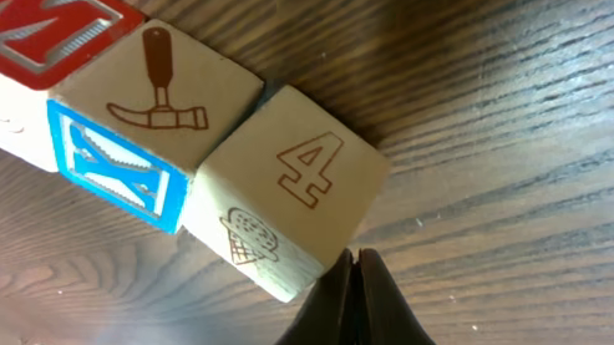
1. Without touching the camera, which way should the blue-sided block seen at (102,161) be moved sideways so that it's centred horizontally in the frame?
Right.
2. Would a person carrying the blue-sided block seen at (102,161) over to the tan block seen at (290,178) have to move it toward the right or the left side of the photo?
Right.
3. With the gripper camera view in mind, would the tan block seen at (290,178) be narrower than 10 mm?
No.
